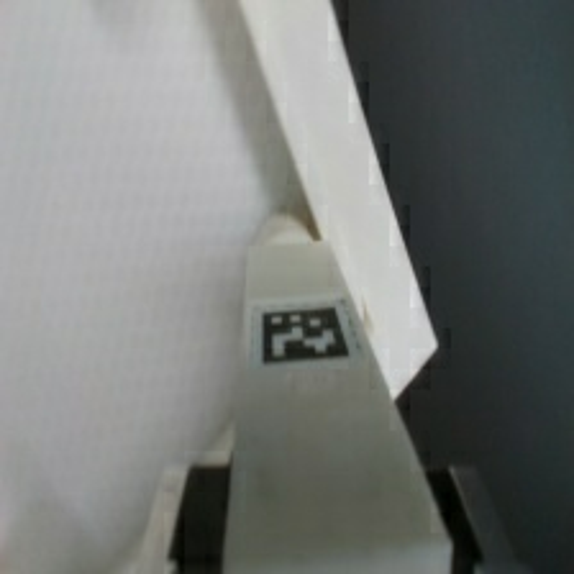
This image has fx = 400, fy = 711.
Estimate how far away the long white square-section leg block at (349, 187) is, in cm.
15.1
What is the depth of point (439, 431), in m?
0.206
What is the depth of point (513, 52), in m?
0.182
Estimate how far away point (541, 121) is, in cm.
18.8
